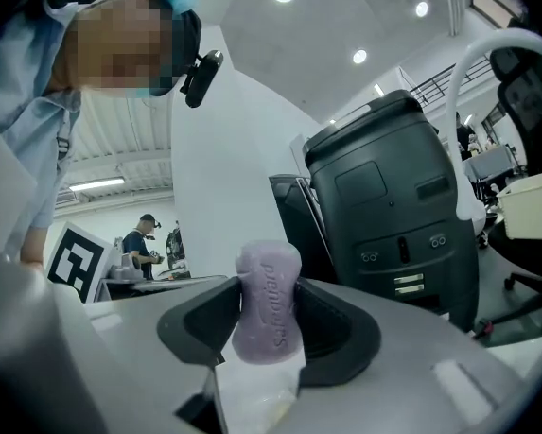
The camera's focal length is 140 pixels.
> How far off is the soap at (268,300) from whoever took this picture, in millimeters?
Around 98 mm
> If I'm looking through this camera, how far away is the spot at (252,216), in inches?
Around 12.7 in
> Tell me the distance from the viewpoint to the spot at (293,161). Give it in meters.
Around 1.863 m
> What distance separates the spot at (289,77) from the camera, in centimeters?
Around 317.2 cm
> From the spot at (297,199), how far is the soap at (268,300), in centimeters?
Around 77.2 cm
